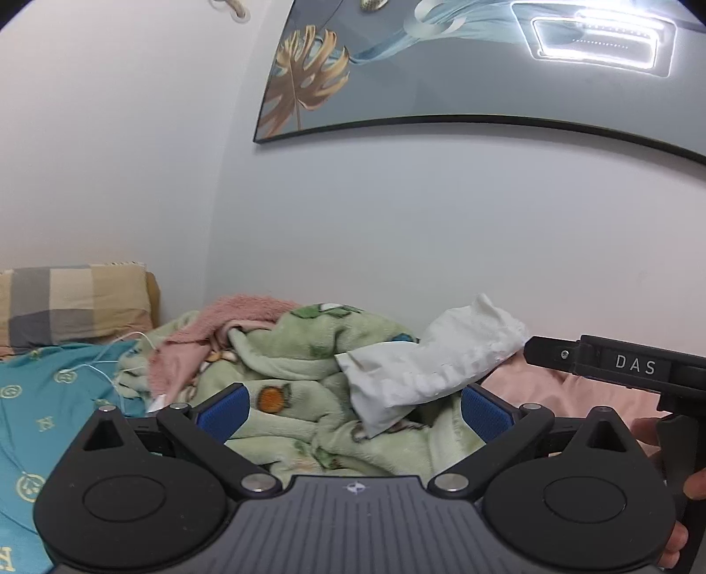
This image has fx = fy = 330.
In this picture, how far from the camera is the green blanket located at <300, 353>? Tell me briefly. Maybe 58 cm.
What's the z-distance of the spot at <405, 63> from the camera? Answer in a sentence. The depth is 70 cm.
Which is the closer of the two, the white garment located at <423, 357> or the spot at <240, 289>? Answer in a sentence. The white garment located at <423, 357> is in front.
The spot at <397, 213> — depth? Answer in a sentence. It's about 80 cm away.
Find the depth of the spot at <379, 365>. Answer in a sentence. Its depth is about 47 cm.
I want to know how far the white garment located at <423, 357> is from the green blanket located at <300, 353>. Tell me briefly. Just about 22 cm.
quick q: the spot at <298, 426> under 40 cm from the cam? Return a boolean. false
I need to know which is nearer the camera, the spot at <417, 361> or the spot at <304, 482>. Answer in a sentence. The spot at <304, 482> is nearer the lens.
